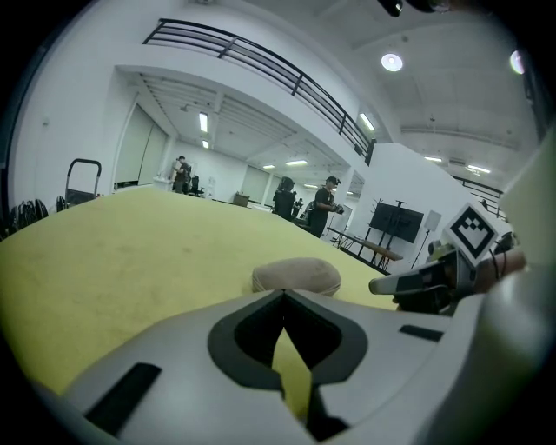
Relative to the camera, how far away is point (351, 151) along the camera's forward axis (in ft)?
9.34

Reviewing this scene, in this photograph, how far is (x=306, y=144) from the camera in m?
3.27

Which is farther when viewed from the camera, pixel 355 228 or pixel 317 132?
pixel 355 228

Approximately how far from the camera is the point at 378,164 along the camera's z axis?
10.465 feet

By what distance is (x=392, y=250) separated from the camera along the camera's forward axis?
243.6 cm

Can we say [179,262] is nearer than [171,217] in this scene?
Yes

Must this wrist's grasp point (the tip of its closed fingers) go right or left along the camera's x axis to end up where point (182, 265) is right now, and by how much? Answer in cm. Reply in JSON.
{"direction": "left", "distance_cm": 16.9}

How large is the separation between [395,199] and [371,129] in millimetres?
3946

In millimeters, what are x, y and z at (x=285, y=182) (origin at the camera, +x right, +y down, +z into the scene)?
(71, -560, 1765)

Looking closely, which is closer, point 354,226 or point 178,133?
point 354,226

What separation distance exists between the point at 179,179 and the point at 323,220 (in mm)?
4568

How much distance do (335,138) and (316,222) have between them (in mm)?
1972

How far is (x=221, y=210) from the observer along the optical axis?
646mm

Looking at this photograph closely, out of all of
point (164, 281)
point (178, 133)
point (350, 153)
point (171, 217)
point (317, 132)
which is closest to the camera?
point (164, 281)

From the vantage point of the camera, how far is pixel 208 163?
517.7 cm

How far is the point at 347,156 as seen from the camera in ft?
9.34

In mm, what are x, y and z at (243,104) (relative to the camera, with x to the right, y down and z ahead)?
(-764, -2485, 2139)

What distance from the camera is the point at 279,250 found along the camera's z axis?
38.7 centimetres

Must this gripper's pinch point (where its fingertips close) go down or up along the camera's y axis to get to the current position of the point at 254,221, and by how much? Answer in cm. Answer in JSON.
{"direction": "up", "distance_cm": 6.5}

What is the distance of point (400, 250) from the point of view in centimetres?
228.8

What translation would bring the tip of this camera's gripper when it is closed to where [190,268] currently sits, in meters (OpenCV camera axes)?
(-0.155, 0.020, 0.076)

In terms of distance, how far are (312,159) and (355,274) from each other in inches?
177.40

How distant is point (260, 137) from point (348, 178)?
2.85 metres

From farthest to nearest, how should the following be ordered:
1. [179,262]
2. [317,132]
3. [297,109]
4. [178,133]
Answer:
[178,133] > [317,132] > [297,109] > [179,262]

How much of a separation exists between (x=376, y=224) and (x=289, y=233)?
3.20 metres

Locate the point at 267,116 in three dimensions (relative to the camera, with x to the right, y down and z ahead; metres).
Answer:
(-0.289, -2.369, 2.413)

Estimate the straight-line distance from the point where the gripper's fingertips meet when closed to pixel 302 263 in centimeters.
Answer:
10.0
